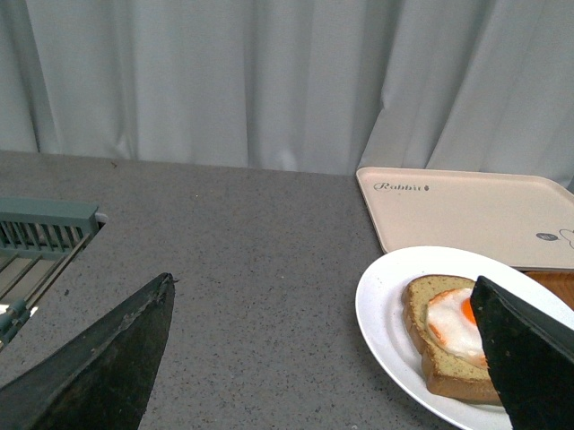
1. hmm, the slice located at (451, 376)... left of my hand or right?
Right
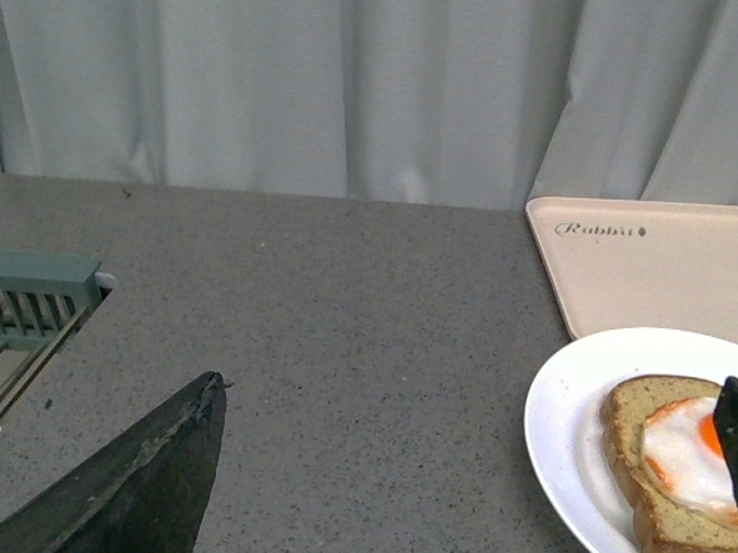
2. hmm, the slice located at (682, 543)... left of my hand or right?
Right
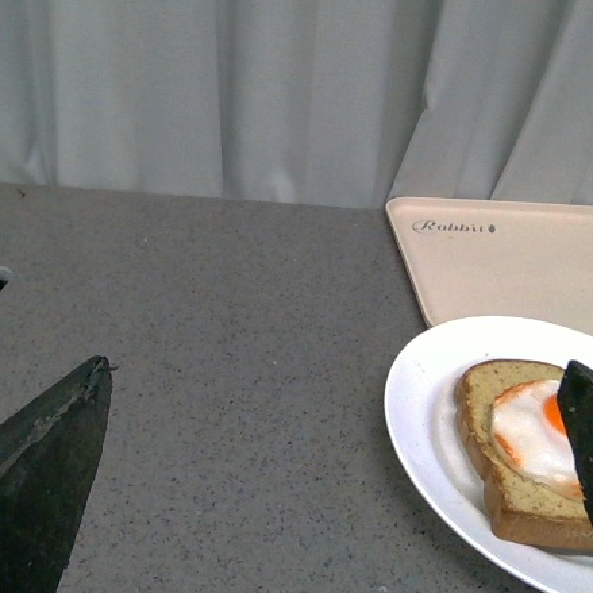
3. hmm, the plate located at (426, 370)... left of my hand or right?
Right
